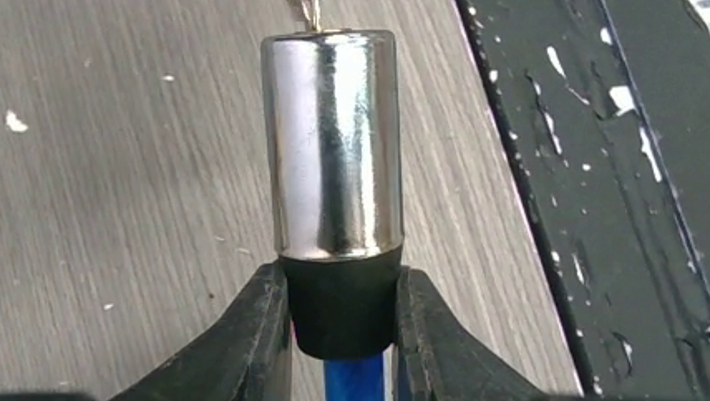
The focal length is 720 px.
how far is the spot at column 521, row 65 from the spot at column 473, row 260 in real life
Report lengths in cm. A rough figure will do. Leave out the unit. 9
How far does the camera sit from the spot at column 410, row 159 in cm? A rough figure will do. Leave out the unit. 30
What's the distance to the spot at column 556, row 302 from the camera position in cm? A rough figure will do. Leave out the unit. 30
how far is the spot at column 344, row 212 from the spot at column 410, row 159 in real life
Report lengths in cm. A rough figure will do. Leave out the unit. 18
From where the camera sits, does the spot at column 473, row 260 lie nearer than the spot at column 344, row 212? No.
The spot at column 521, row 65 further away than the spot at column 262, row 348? Yes.
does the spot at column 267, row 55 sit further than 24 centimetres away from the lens No.
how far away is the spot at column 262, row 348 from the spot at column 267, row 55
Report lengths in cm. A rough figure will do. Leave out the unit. 5
